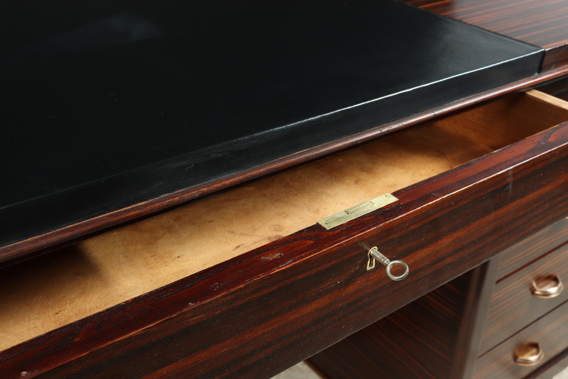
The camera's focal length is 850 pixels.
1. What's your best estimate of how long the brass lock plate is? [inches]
I'd guess 2.5 inches.
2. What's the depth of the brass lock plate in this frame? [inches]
Approximately 26.9 inches.
